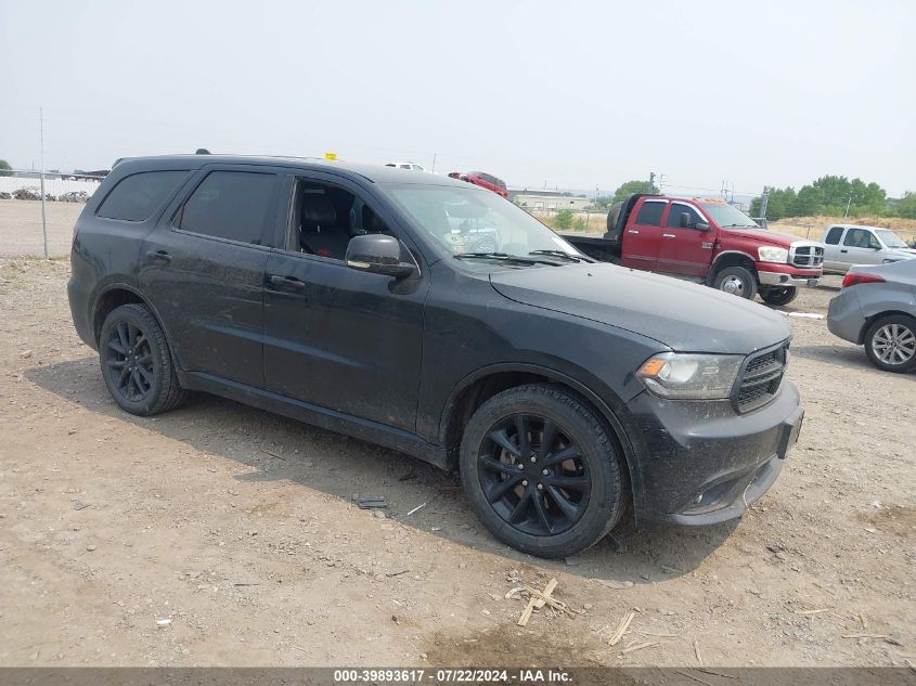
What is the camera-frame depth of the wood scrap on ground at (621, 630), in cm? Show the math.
Edge pixels: (633, 611), (611, 646)
True size parallel to the image plane ≈ 17.3 cm
Size in pixels = sqrt((633 - 611)^2 + (646 - 611)^2) = 41 px
Focal length ≈ 740 px
Distance from the camera = focal length * true size / size in pixels = 740 * 17.3 / 41 = 312.2 cm
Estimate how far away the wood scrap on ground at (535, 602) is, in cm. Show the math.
Edge pixels: (516, 623), (558, 581)
True size parallel to the image plane ≈ 25.6 cm
Size in pixels = sqrt((558 - 516)^2 + (623 - 581)^2) = 59 px
Distance from the camera = focal length * true size / size in pixels = 740 * 25.6 / 59 = 321.1 cm
